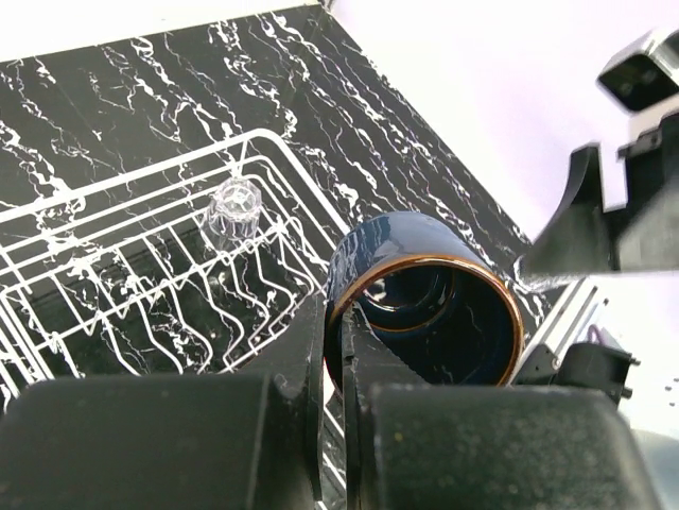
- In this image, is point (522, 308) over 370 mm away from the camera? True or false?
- true
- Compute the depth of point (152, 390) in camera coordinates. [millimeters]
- about 34 mm
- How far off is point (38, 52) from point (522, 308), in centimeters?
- about 76.1 cm
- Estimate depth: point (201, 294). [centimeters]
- about 46.3 cm
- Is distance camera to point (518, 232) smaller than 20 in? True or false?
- false
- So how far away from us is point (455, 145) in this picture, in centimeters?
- about 76.5 cm
